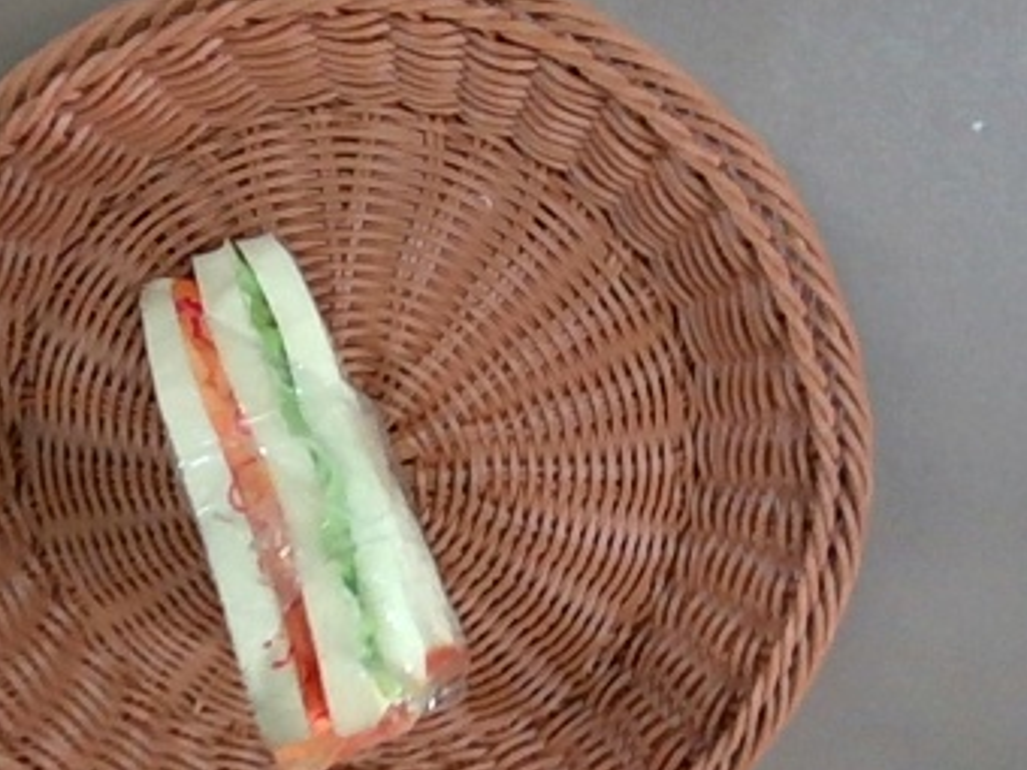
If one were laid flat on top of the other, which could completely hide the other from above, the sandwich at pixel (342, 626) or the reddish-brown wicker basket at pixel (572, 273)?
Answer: the reddish-brown wicker basket
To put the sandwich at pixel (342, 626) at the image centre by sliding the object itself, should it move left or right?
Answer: right
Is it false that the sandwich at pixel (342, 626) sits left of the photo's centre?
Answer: no
